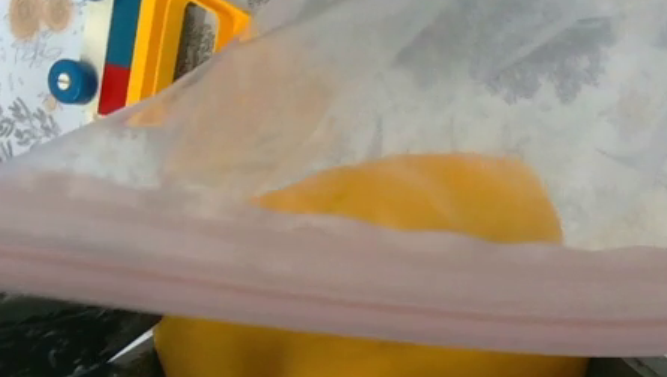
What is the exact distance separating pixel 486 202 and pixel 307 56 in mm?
261

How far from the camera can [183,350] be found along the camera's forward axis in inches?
3.90

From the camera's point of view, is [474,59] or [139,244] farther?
[474,59]

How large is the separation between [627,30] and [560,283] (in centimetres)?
24.7

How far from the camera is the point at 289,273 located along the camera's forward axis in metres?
0.077

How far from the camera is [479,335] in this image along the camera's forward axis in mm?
77

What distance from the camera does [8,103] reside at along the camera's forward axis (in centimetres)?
55.6

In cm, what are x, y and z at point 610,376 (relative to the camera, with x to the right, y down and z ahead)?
(4.2, 2.9, 9.3)

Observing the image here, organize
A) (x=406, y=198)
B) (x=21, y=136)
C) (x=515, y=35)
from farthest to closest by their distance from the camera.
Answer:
(x=21, y=136) → (x=515, y=35) → (x=406, y=198)

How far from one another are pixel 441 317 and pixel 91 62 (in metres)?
0.392

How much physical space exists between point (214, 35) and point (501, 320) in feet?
1.251

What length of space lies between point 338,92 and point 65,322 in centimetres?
25.1

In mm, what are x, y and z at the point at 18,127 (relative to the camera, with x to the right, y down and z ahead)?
(-251, -47, 548)

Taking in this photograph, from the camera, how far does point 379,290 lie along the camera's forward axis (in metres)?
0.077

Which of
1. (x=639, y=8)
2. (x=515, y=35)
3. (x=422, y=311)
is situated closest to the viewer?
(x=422, y=311)

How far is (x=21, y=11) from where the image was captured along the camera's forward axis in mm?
543

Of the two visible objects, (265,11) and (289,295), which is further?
(265,11)

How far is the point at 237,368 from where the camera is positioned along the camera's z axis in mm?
100

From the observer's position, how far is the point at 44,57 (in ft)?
1.732

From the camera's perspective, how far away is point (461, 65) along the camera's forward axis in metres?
0.326

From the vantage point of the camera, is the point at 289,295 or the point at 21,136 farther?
the point at 21,136

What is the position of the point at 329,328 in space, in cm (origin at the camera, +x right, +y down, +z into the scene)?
(0.0, 1.7, 7.7)

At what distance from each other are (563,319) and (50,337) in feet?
0.236
